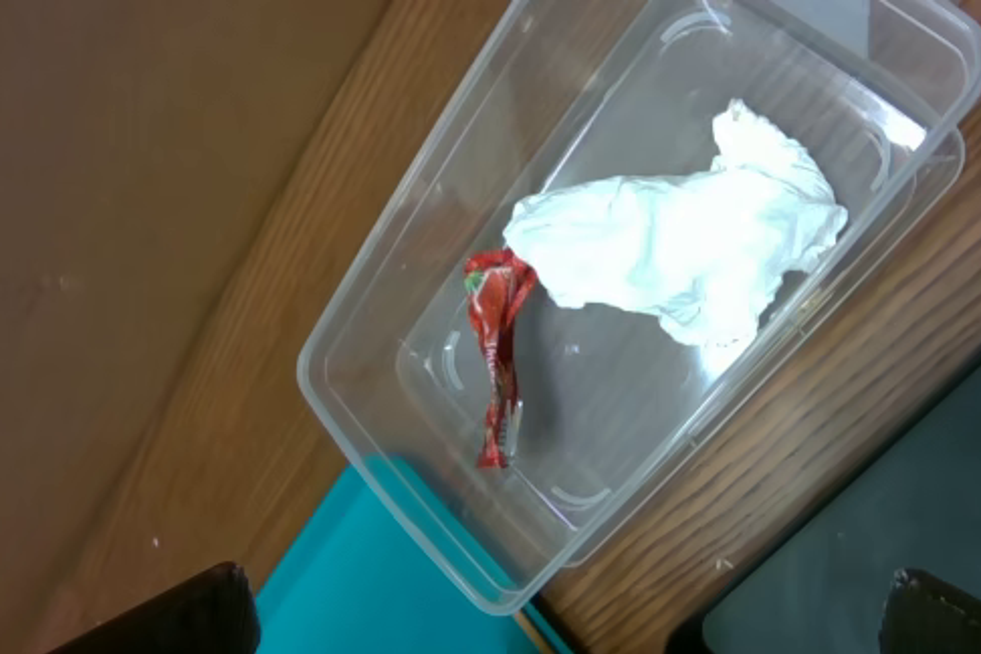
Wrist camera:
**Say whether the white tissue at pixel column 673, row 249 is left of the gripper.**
Nope.

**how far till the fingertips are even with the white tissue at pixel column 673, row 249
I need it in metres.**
0.261

